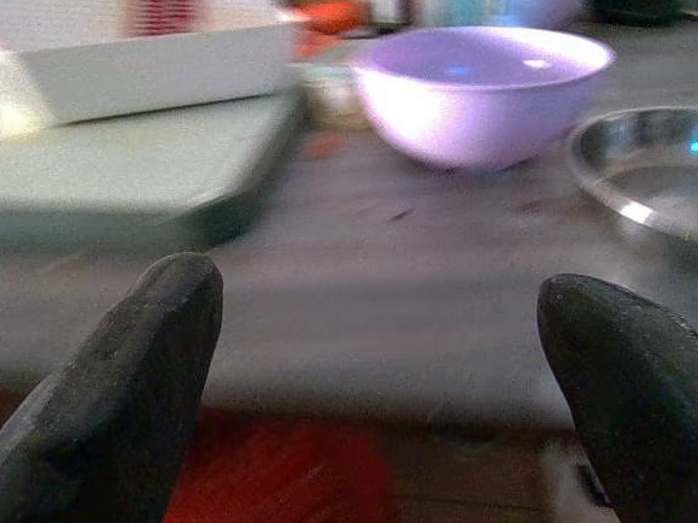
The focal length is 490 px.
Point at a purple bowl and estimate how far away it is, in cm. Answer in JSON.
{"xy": [457, 97], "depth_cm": 22.0}
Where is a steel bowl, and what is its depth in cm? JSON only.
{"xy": [657, 164], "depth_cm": 25.8}
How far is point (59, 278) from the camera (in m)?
0.215
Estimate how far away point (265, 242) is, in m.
0.233
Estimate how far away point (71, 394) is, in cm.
5.8
